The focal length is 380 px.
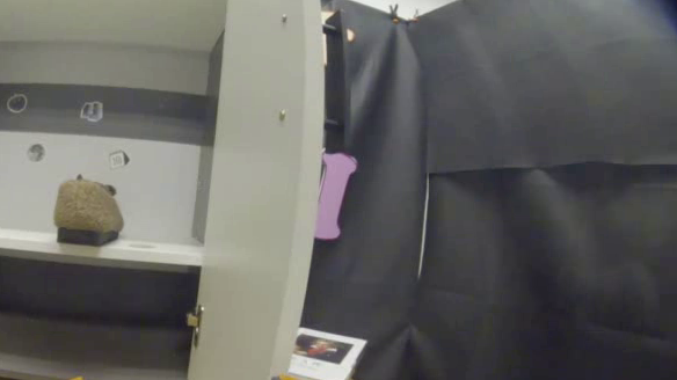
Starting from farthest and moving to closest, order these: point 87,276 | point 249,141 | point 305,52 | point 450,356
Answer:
point 450,356, point 87,276, point 249,141, point 305,52

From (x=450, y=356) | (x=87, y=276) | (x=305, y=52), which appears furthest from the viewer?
(x=450, y=356)

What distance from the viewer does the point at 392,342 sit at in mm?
1165

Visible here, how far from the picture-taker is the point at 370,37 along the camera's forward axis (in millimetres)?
1263

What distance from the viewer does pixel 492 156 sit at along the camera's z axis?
1037mm

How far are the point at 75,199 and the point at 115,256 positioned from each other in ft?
0.30

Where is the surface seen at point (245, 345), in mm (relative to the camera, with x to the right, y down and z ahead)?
(-63, 133, 250)

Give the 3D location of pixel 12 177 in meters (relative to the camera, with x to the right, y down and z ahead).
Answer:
(-0.597, -0.050, 0.498)

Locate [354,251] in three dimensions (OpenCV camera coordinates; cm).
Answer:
(5.3, 20.8, 113.0)

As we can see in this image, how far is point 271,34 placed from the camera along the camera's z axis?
0.29 metres

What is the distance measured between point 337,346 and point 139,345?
42.5 centimetres

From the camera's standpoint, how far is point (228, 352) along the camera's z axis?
27.8 centimetres

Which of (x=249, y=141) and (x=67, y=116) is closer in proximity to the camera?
(x=249, y=141)

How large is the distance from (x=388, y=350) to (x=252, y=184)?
1082 millimetres

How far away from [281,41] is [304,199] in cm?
15.2

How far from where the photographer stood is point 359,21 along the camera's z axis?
1.26 metres

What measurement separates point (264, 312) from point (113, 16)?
0.62m

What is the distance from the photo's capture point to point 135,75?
637mm

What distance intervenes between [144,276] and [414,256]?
86.6 cm

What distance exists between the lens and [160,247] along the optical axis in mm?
426

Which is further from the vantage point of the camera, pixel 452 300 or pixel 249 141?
pixel 452 300

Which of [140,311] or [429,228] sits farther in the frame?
[429,228]

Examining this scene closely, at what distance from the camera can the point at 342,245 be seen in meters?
1.11
